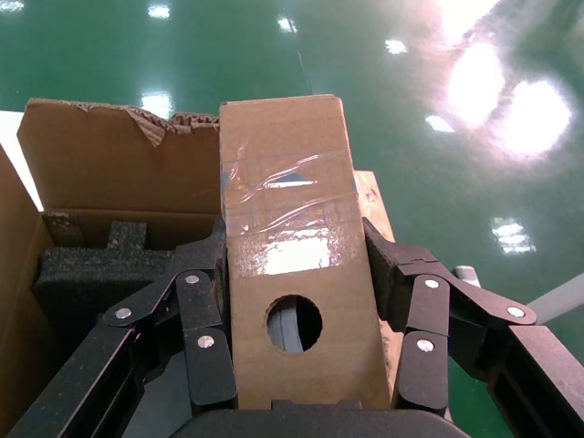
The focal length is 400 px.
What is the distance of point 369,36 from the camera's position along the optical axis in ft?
7.902

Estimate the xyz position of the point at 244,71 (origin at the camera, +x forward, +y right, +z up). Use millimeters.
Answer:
(1930, -235, 716)

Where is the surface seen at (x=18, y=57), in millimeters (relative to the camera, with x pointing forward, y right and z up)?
(1523, -1091, 644)

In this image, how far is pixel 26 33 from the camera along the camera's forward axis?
1.603m

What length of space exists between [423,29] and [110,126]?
2722 millimetres

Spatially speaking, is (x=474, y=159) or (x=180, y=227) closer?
(x=180, y=227)

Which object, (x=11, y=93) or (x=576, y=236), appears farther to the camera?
(x=576, y=236)

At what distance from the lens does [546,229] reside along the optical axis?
78.65 inches

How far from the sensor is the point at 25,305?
38.2cm

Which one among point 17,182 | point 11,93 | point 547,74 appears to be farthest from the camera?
point 547,74

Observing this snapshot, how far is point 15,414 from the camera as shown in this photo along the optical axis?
0.367 m

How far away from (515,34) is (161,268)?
130.63 inches

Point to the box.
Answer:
(292,265)

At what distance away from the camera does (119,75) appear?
5.400 feet

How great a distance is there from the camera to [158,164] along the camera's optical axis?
40.8cm

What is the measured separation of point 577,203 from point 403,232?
44.53 inches

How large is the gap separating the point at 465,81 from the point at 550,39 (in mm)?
1133

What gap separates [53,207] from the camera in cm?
43.0
